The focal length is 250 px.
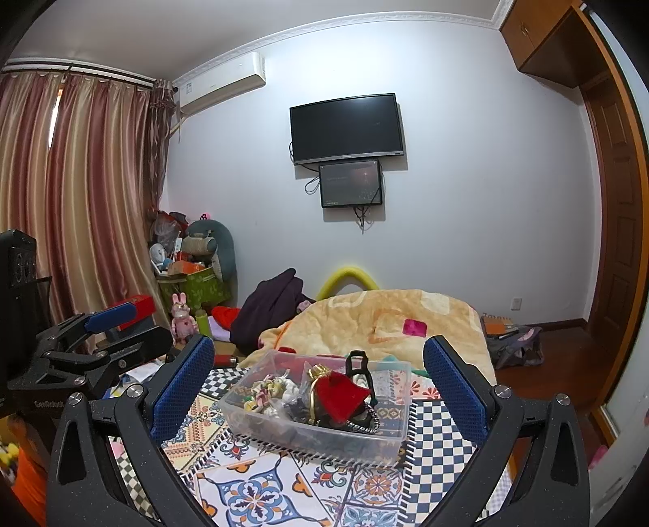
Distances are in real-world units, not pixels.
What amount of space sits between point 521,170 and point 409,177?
856 millimetres

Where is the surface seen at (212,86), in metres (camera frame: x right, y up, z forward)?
(-0.856, 1.493, 1.521)

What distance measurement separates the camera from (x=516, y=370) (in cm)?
109.0

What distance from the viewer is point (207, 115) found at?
1727 mm

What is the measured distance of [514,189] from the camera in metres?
1.247

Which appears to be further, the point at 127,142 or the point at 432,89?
the point at 127,142

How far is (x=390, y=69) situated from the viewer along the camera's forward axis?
1277mm

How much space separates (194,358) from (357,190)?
5.064 ft

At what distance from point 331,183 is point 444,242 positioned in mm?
836

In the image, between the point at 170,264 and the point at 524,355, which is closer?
the point at 524,355

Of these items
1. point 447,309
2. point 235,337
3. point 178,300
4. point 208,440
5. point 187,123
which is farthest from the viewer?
point 187,123

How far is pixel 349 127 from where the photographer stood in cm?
141.5

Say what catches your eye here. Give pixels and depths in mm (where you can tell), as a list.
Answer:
- yellow blanket [385, 312]: 878 mm
- beaded band [371, 422]
- clear plastic box [396, 430]
- floral scrunchie [266, 393]: 318 mm
- gold cord [313, 403]
- patterned mat [260, 491]

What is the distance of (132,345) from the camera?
11.2 centimetres

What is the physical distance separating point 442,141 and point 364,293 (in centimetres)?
116.9

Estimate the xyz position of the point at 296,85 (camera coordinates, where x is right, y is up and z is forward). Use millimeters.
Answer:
(-151, 1349, 1483)

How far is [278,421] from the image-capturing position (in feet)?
0.897

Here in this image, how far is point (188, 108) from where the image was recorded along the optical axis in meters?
1.698
